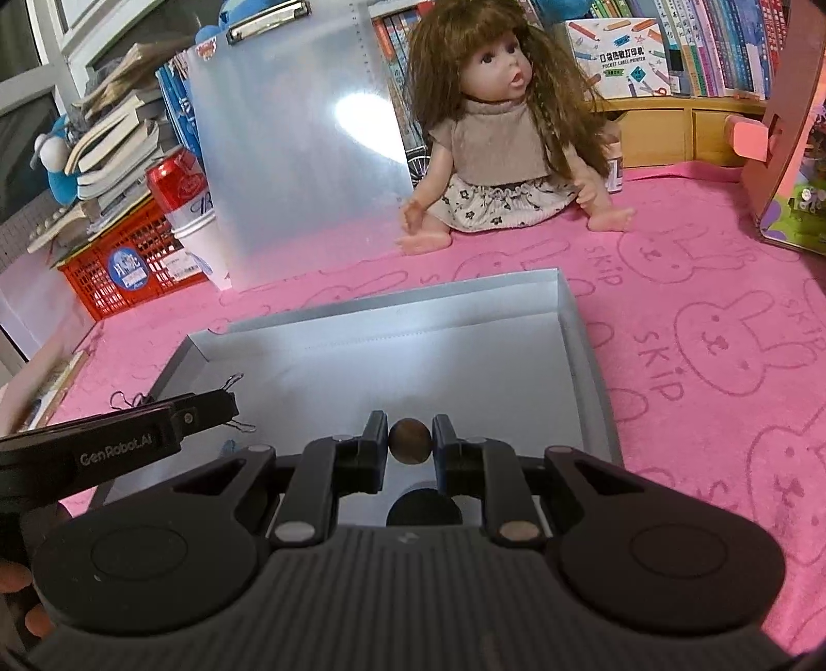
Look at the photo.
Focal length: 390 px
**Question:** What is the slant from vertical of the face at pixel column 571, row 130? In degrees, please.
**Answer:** roughly 19 deg

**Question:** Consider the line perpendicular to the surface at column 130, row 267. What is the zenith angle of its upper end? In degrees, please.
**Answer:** roughly 88 deg

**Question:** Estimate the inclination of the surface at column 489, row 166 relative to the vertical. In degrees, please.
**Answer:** roughly 4 deg

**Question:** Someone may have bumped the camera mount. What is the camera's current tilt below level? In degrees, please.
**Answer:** roughly 41 deg

